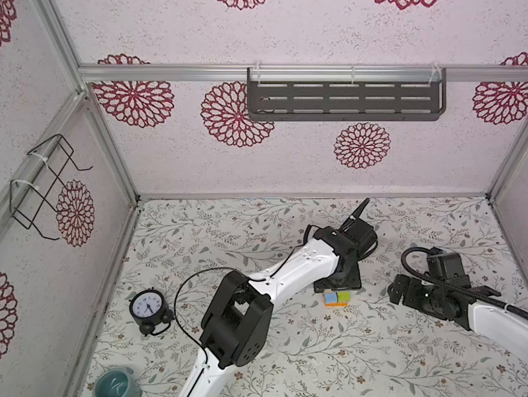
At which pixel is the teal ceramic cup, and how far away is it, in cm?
(114, 388), 84.1 cm
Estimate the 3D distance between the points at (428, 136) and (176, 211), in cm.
80.4
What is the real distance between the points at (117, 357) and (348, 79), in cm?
87.7
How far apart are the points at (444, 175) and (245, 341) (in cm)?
94.1
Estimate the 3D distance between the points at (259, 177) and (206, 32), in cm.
46.5
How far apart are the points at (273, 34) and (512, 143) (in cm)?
75.5
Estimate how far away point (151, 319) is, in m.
0.95
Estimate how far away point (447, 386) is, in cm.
86.1
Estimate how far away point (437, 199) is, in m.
1.24
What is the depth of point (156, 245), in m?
1.11
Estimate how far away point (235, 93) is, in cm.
100.8
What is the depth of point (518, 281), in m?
1.04
